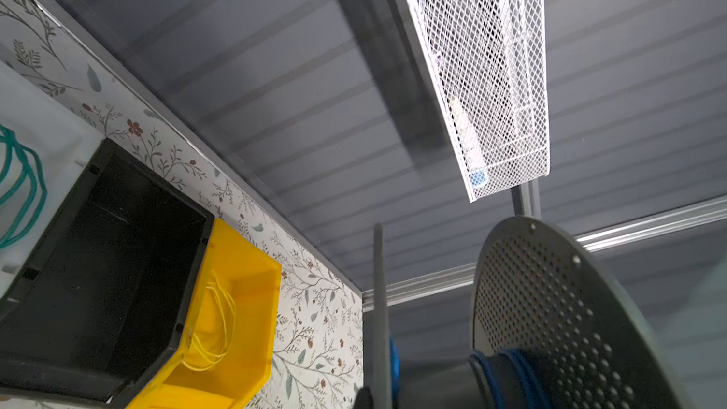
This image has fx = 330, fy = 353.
farther one between the dark grey perforated spool seen at (552, 307) and the yellow bin seen at (208, 395): The yellow bin.
lens-to-black bin seen at (79, 335) distance: 29 centimeters.
breadth of the black bin seen at (79, 335): 12 centimeters.
